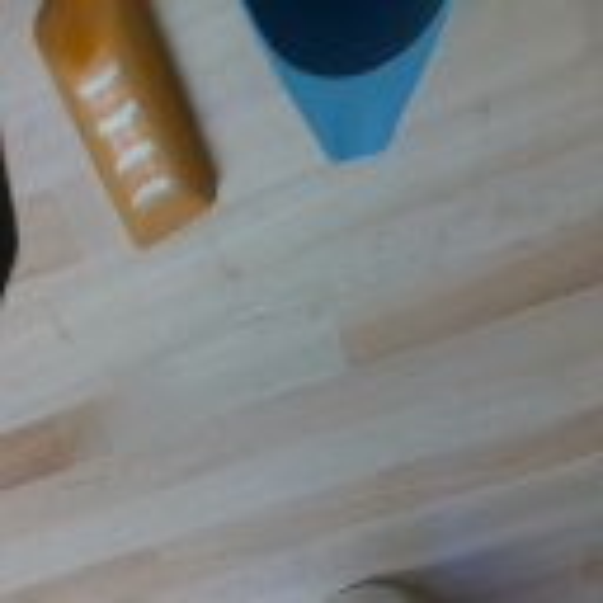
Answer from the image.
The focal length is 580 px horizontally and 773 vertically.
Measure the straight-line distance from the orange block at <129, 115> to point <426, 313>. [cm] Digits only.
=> 18.9
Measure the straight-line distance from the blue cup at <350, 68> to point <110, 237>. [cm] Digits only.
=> 18.4
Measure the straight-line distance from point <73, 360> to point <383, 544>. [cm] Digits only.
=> 24.3
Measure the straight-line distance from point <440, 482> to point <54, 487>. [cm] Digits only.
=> 27.2
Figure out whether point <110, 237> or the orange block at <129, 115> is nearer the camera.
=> orange block at <129, 115>
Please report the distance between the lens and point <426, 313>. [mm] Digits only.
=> 354
